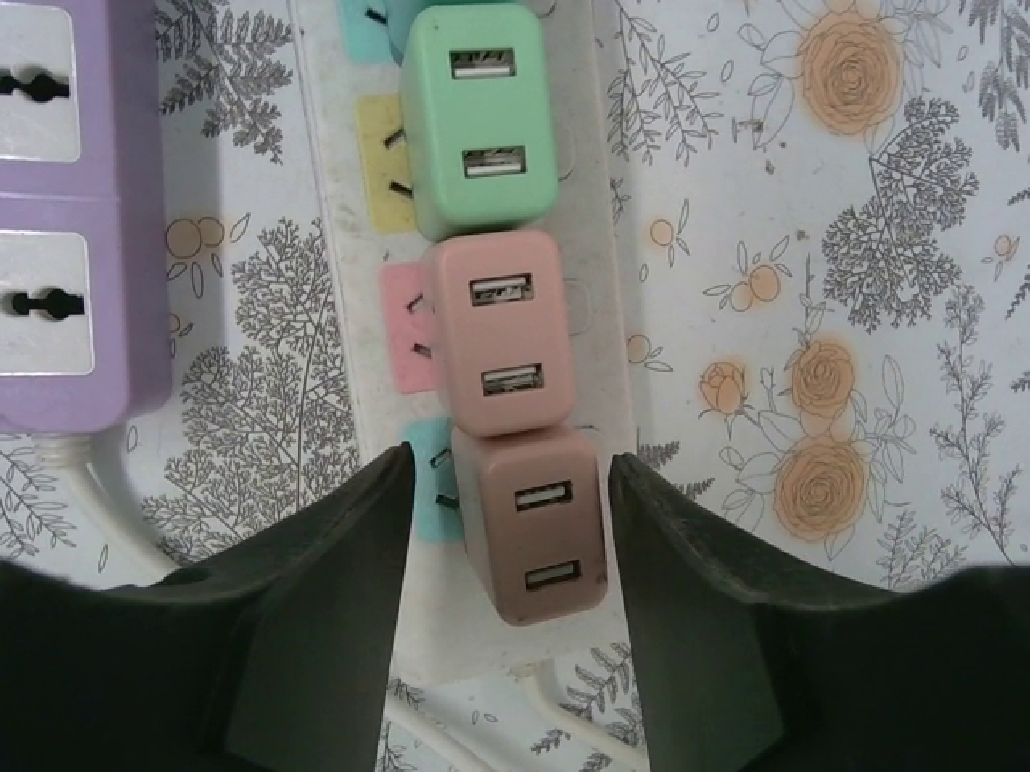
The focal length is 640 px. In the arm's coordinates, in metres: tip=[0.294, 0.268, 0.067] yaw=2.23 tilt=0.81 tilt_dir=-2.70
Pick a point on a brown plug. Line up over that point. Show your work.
Brown plug: at (531, 521)
Spot straight below the gripper: (510, 464)
Gap right in the picture ≈ -0.001 m
Gap up in the picture ≈ -0.007 m
Picture right, in the arm's axes = (cos(yaw), sin(yaw)) = (cos(2.23), sin(2.23)) = (-0.612, 0.790)
Picture up, in the arm's axes = (-sin(yaw), cos(yaw)) = (-0.790, -0.612)
Move = gap right * picture right + gap up * picture up = -0.001 * (-0.612, 0.790) + (-0.007) * (-0.790, -0.612) = (0.006, 0.003) m
Target = tip + move = (0.294, 0.268) + (0.006, 0.003) = (0.300, 0.271) m
Distance to move = sqrt(0.006^2 + 0.003^2) = 0.007 m
Lined up before moving (within 0.02 m)? 0.007 < 0.02, so yes
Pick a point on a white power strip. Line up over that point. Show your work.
White power strip: at (346, 242)
Spot straight below the gripper: (510, 464)
Gap right in the picture ≈ -0.038 m
Gap up in the picture ≈ 0.054 m
Picture right, in the arm's axes = (cos(yaw), sin(yaw)) = (cos(2.23), sin(2.23)) = (-0.612, 0.790)
Picture up, in the arm's axes = (-sin(yaw), cos(yaw)) = (-0.790, -0.612)
Move = gap right * picture right + gap up * picture up = -0.038 * (-0.612, 0.790) + 0.054 * (-0.790, -0.612) = (-0.019, -0.063) m
Target = tip + move = (0.294, 0.268) + (-0.019, -0.063) = (0.275, 0.205) m
Distance to move = sqrt((-0.019)^2 + (-0.063)^2) = 0.066 m
Lined up before moving (within 0.02 m)? 0.066 >= 0.02, so no
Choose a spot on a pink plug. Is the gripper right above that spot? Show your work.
Pink plug: at (501, 330)
Spot straight below the gripper: (510, 464)
Gap right in the picture ≈ -0.008 m
Gap up in the picture ≈ 0.031 m
Picture right, in the arm's axes = (cos(yaw), sin(yaw)) = (cos(2.23), sin(2.23)) = (-0.612, 0.790)
Picture up, in the arm's axes = (-sin(yaw), cos(yaw)) = (-0.790, -0.612)
Move = gap right * picture right + gap up * picture up = -0.008 * (-0.612, 0.790) + 0.031 * (-0.790, -0.612) = (-0.020, -0.025) m
Target = tip + move = (0.294, 0.268) + (-0.020, -0.025) = (0.274, 0.243) m
Distance to move = sqrt((-0.020)^2 + (-0.025)^2) = 0.032 m
Lined up (within 0.02 m)? 0.032 >= 0.02, so no
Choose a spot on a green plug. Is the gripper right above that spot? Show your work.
Green plug: at (478, 113)
Spot straight below the gripper: (510, 464)
Gap right in the picture ≈ -0.012 m
Gap up in the picture ≈ 0.073 m
Picture right, in the arm's axes = (cos(yaw), sin(yaw)) = (cos(2.23), sin(2.23)) = (-0.612, 0.790)
Picture up, in the arm's axes = (-sin(yaw), cos(yaw)) = (-0.790, -0.612)
Move = gap right * picture right + gap up * picture up = -0.012 * (-0.612, 0.790) + 0.073 * (-0.790, -0.612) = (-0.050, -0.054) m
Target = tip + move = (0.294, 0.268) + (-0.050, -0.054) = (0.244, 0.214) m
Distance to move = sqrt((-0.050)^2 + (-0.054)^2) = 0.074 m
Lined up (within 0.02 m)? 0.074 >= 0.02, so no
